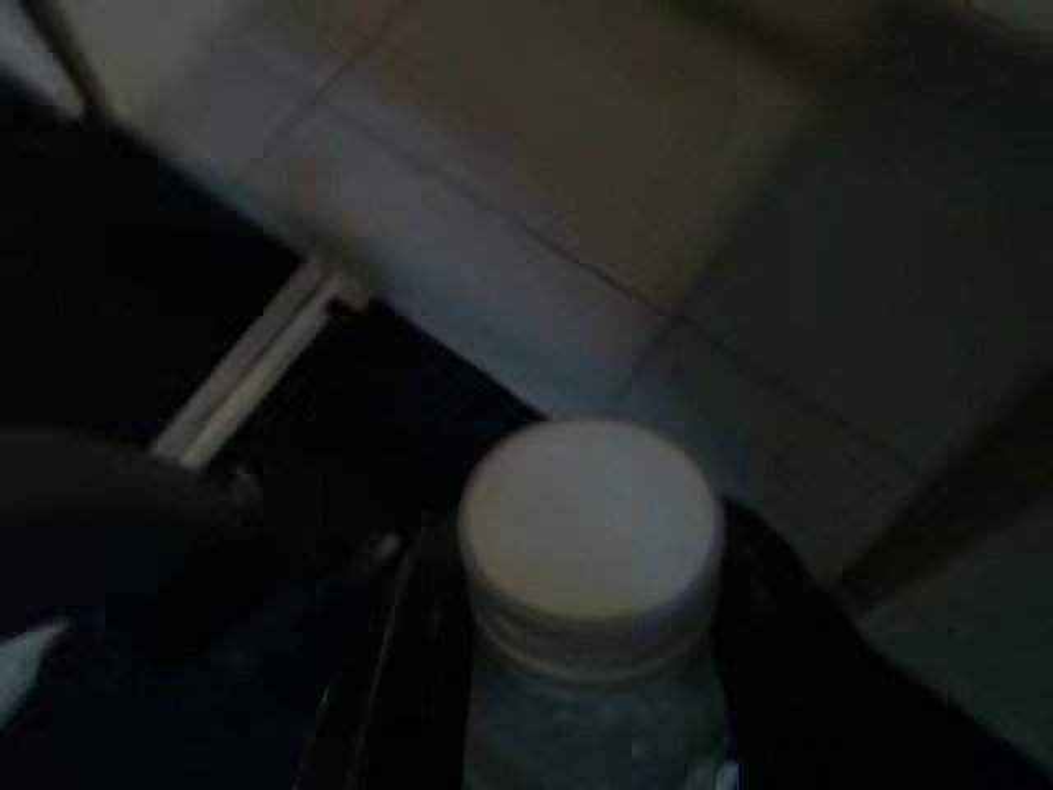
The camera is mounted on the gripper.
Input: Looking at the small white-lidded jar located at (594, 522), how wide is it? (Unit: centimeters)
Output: 2.9 cm.
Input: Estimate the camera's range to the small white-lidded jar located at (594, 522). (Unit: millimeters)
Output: 76 mm.
